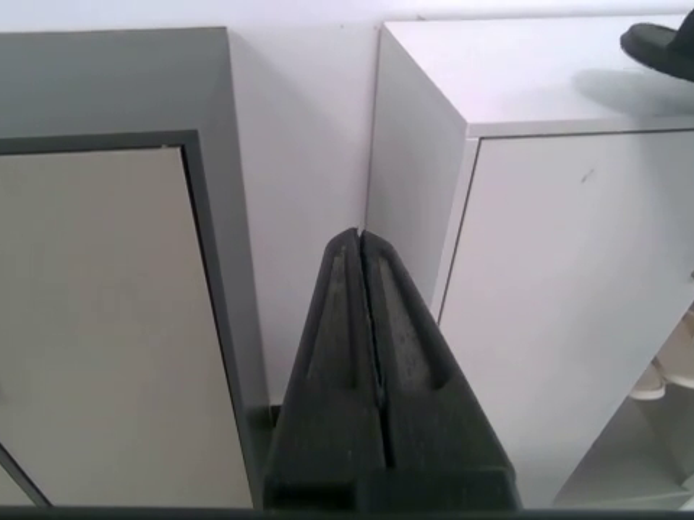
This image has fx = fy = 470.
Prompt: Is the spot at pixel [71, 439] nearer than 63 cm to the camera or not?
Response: Yep

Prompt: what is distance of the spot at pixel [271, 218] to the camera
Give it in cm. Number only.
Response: 57.0

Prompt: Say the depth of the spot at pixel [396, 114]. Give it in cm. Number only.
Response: 41.0

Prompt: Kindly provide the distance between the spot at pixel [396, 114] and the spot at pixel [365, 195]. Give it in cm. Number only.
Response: 16.7

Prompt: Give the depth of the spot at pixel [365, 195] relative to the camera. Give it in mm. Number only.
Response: 568

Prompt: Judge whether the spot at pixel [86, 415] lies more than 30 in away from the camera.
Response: Nope

